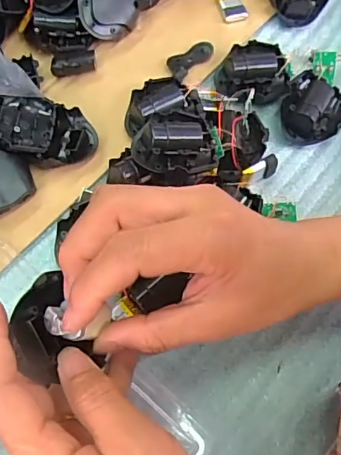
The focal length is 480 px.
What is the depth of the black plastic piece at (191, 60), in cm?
41.4
